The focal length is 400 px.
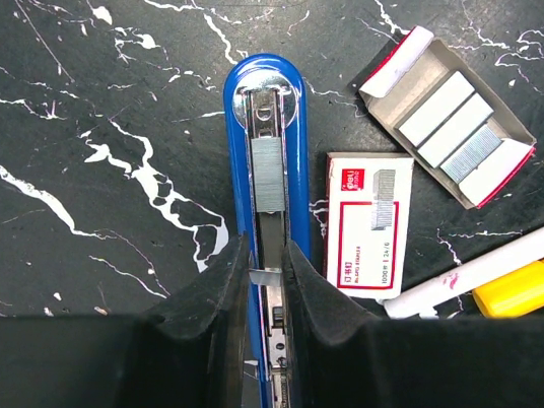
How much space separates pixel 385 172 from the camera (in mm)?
175

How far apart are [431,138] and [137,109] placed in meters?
0.135

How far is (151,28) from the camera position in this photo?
0.174m

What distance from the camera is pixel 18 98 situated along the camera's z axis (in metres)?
0.182

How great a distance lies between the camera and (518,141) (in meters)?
0.180

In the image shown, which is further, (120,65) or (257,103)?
(120,65)

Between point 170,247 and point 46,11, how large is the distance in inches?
4.76

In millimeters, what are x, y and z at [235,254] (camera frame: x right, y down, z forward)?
(-11, 15, 122)

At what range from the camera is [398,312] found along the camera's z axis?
7.99 inches

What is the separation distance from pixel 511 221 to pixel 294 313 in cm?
16.5

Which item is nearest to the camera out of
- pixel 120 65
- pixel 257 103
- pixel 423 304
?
pixel 257 103

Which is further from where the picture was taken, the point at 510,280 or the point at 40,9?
the point at 510,280

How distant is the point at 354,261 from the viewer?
0.186 metres

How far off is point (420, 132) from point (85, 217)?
166 millimetres

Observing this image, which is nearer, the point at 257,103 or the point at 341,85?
the point at 257,103

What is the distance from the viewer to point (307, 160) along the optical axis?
184mm

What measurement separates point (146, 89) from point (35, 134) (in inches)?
2.32

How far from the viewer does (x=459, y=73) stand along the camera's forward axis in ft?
0.561

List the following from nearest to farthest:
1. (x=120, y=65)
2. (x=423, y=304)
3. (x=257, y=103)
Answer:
(x=257, y=103), (x=120, y=65), (x=423, y=304)

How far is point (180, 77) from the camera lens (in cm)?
18.0

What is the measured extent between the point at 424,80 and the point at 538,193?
0.082m

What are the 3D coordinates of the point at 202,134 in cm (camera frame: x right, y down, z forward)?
(-3.3, -3.3, 18.7)

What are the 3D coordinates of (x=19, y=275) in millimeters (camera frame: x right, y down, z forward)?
(-132, 38, 207)
